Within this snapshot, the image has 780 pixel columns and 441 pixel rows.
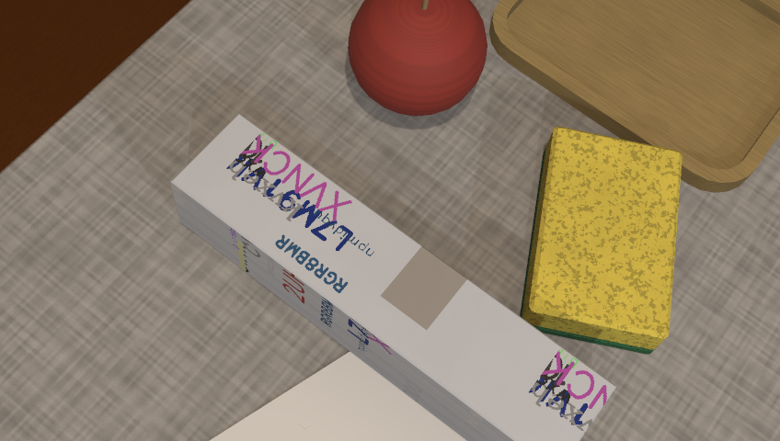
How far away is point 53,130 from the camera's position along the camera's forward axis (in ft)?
1.67

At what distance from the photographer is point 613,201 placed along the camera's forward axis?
487 mm

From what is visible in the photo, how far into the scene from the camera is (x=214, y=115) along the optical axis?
0.52m

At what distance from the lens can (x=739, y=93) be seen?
547mm

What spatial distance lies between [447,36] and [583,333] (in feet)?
0.49

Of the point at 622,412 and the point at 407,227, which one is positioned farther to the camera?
the point at 407,227

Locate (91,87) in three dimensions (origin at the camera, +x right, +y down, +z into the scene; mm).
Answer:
(-366, -163, 1269)

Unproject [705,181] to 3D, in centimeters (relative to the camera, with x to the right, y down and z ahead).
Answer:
(15.7, -1.9, 51.6)

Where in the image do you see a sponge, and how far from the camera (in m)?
(603, 241), 0.478 m

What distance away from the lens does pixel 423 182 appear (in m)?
0.51

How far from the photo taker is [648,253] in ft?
1.57

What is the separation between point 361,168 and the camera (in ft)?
1.68

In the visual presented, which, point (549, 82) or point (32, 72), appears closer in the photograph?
point (549, 82)

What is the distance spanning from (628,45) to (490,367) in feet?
0.71

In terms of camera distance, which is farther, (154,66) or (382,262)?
(154,66)

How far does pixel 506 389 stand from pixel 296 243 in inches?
4.26

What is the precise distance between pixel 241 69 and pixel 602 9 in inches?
7.78

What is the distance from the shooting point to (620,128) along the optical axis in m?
0.53
